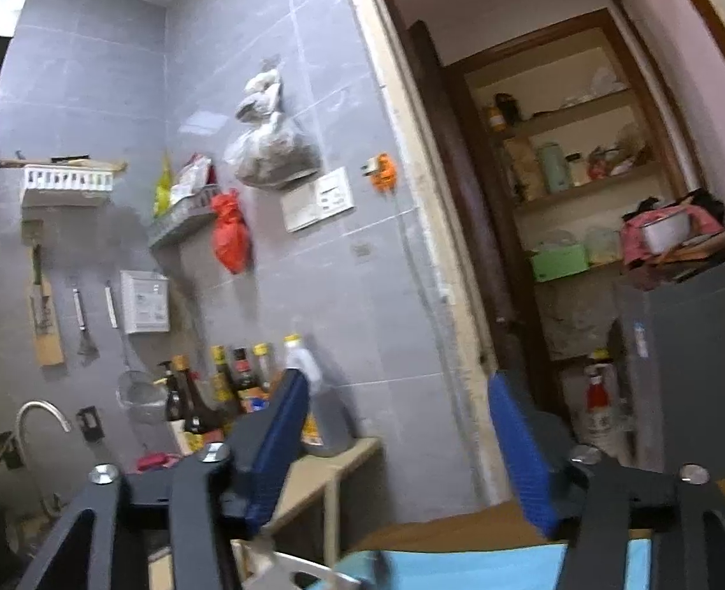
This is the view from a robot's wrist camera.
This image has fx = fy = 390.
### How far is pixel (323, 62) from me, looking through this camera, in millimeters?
The camera is 750mm from pixel (323, 62).

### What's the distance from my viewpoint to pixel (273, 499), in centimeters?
I'd say 9.1cm.

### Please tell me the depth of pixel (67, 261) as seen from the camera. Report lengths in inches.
30.7in.

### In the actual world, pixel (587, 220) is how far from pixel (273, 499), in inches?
Approximately 77.4in.

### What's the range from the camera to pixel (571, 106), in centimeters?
Maybe 152.4cm.

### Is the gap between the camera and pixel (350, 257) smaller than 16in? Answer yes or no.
no

